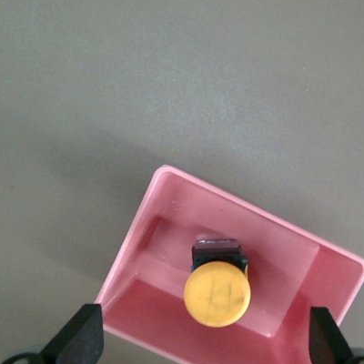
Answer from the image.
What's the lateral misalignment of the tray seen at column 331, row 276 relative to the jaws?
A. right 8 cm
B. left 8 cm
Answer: A.
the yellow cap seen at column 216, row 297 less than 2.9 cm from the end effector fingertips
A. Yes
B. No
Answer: B.
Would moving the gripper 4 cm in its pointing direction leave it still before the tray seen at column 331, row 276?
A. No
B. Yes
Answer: B.
